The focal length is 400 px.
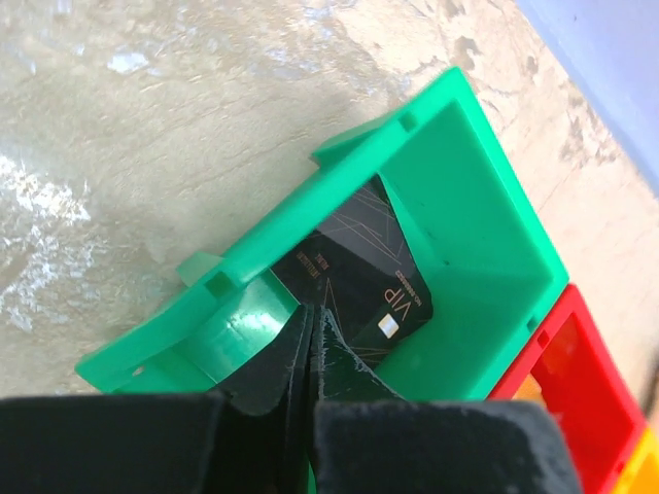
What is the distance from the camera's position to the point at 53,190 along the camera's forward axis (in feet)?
0.540

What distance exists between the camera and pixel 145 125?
0.588 ft

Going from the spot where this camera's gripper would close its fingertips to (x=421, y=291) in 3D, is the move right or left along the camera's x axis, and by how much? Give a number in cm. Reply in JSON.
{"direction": "right", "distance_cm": 5.4}

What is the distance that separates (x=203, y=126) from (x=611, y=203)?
34.0 cm

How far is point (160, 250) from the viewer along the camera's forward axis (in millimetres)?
184

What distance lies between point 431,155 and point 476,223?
0.140 feet

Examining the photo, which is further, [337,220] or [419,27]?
[419,27]

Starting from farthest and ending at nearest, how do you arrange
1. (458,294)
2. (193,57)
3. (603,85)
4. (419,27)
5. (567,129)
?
(603,85) → (567,129) → (419,27) → (458,294) → (193,57)

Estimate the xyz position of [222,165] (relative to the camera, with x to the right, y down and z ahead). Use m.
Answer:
(-0.055, -0.042, 0.195)

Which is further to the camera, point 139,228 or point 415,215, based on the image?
point 415,215

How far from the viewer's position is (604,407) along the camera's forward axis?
0.234m

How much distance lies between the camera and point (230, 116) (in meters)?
0.196

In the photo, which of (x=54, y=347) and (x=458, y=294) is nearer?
(x=54, y=347)

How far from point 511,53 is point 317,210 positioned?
23.5 centimetres

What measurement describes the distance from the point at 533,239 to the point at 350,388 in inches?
5.55

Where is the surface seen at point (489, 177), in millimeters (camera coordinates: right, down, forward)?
(67, -32, 175)

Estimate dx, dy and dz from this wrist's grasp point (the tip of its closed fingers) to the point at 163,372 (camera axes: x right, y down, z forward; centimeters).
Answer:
(-6.6, 2.8, 2.2)

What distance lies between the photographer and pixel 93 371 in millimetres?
136

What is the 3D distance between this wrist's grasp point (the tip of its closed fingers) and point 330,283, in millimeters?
46

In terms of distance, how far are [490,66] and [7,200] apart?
0.284 meters

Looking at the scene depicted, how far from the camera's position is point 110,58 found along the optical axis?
172 millimetres

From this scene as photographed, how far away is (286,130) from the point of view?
20.9 centimetres

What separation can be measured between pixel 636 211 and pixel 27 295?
0.452 meters

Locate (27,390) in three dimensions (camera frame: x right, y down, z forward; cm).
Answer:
(-12.7, 5.8, 16.3)

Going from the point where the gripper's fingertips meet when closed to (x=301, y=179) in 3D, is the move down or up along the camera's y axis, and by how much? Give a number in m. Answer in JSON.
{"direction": "up", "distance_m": 0.062}

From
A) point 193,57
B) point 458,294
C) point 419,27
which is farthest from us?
point 419,27

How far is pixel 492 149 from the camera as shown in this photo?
168 millimetres
